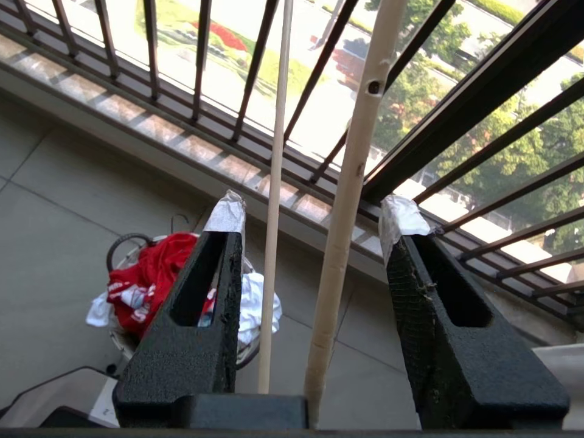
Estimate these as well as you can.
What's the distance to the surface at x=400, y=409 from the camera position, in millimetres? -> Roughly 1305 mm.
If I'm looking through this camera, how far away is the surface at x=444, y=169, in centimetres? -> Roughly 92.9 cm.
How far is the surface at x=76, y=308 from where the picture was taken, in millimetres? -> Roughly 1183 mm.
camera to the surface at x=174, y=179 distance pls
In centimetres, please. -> Roughly 132.7 cm.
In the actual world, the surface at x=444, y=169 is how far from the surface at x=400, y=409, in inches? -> Roughly 32.7 in.
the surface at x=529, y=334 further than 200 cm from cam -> No.
